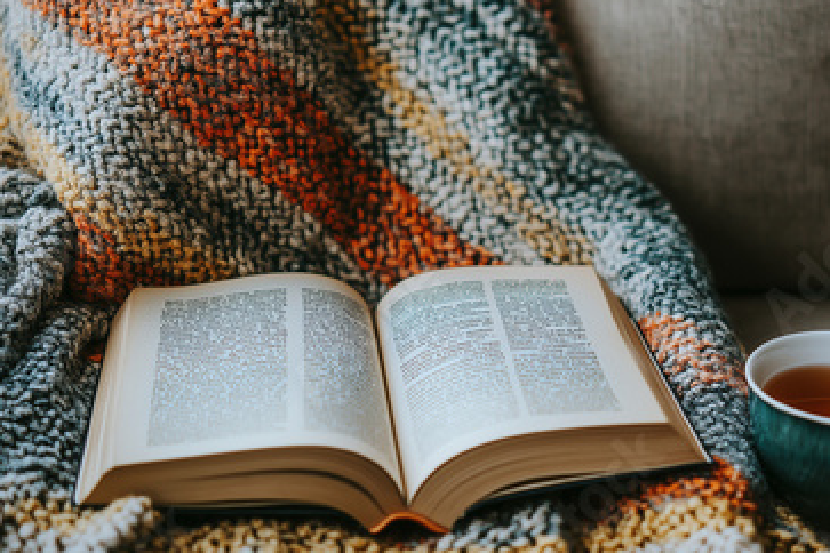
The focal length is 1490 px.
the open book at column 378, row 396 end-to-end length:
11in
